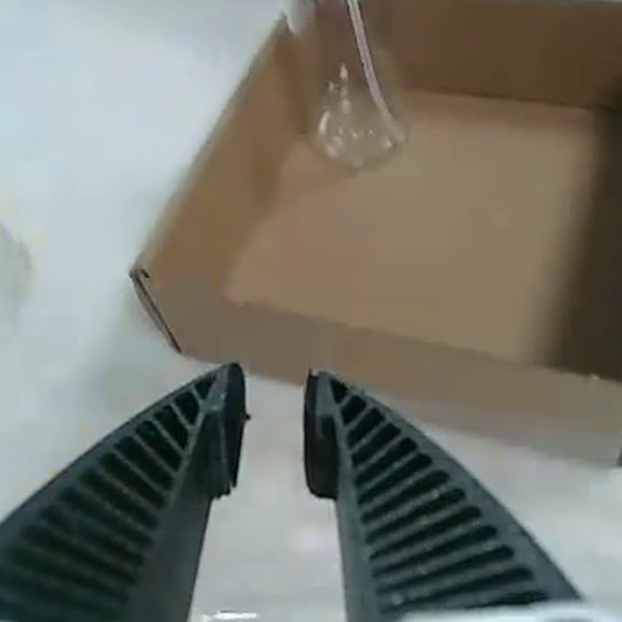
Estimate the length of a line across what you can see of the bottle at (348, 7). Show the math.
True span ≈ 3.5 cm
Edge pixels: (288, 9), (383, 6)
Apparent span = √((383 - 288)² + (9 - 6)²) = 95 px
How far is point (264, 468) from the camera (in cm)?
26.9
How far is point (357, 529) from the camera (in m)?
0.096
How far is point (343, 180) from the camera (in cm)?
34.2
